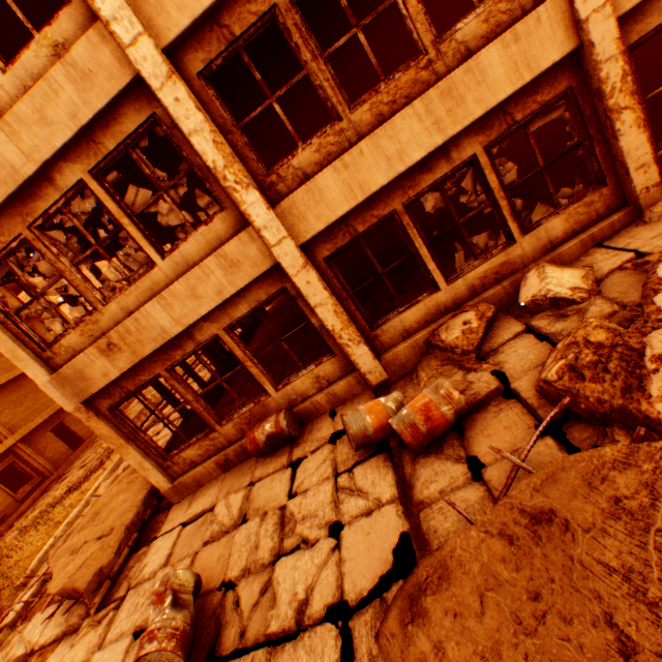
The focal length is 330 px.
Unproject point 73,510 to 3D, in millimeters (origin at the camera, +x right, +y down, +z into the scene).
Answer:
(-7863, 5490, 10125)

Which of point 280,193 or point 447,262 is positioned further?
point 447,262

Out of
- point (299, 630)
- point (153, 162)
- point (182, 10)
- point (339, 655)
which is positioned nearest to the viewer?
point (339, 655)

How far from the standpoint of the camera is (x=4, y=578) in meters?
8.73

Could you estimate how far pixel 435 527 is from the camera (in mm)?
3438

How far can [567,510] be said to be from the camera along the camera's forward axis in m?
1.73

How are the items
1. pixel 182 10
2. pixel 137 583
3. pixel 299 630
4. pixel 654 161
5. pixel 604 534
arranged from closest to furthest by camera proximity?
pixel 604 534 < pixel 299 630 < pixel 182 10 < pixel 654 161 < pixel 137 583

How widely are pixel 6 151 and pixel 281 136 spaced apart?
8.39m

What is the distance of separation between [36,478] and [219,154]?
927 inches

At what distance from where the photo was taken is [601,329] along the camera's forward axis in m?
3.34

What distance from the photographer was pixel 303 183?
16.4 ft

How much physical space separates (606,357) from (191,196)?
506 inches

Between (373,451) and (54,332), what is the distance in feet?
97.2

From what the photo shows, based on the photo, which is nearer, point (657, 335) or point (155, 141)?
point (657, 335)

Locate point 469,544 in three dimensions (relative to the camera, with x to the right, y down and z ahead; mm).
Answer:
(865, 1337, 2072)

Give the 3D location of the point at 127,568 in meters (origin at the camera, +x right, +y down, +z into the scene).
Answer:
(-3.67, 4.28, 5.97)

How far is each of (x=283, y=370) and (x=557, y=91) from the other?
7271mm

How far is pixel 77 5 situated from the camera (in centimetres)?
422

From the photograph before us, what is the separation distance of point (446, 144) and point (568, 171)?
5.19 m

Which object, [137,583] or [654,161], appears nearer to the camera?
[654,161]

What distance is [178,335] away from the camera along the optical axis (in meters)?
5.84

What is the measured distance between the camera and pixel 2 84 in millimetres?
4500

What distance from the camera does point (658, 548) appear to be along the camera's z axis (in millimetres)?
1411
